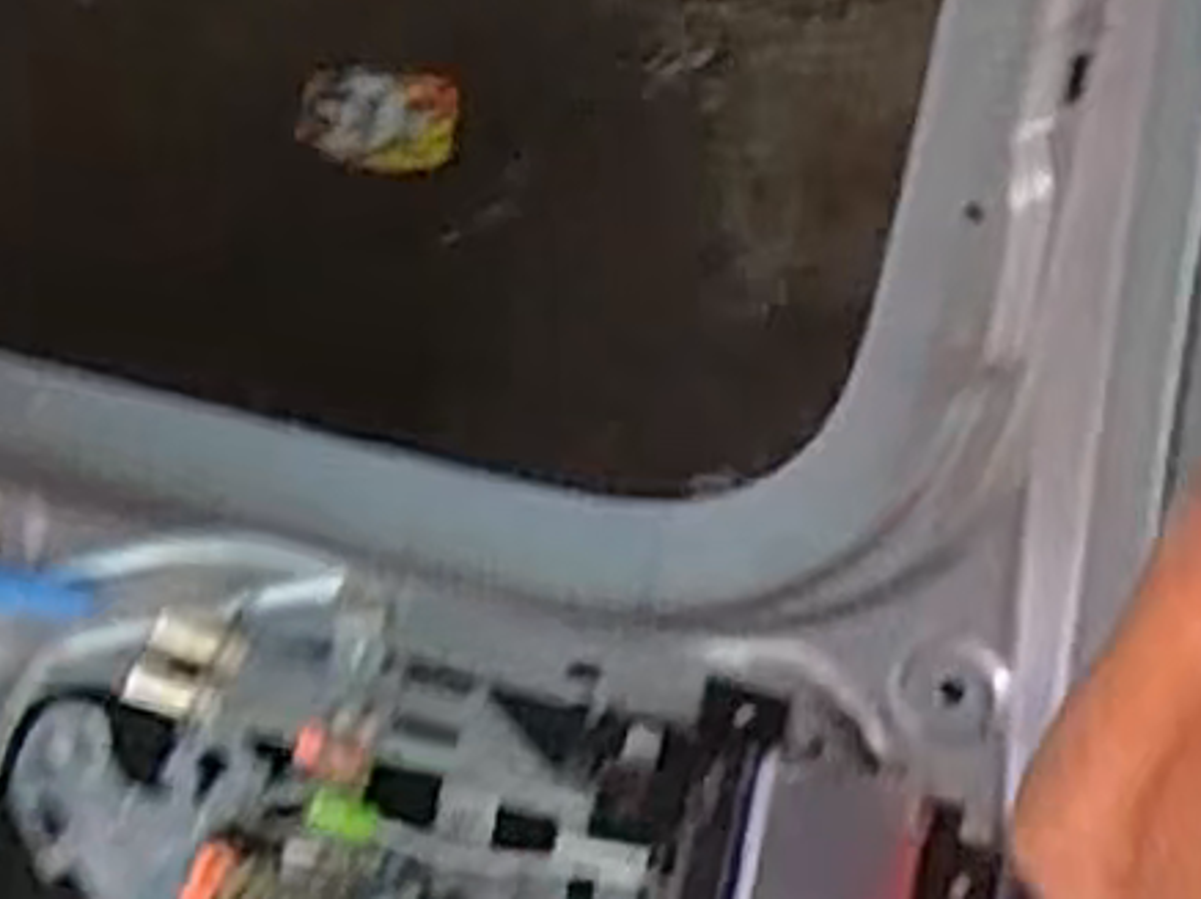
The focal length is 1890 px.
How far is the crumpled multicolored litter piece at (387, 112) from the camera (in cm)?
159.0
